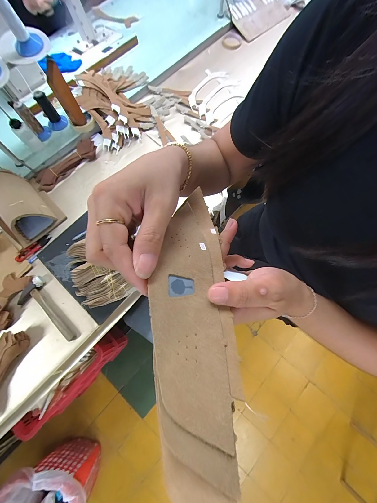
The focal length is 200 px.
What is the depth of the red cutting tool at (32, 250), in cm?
65.0
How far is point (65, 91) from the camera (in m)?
0.645
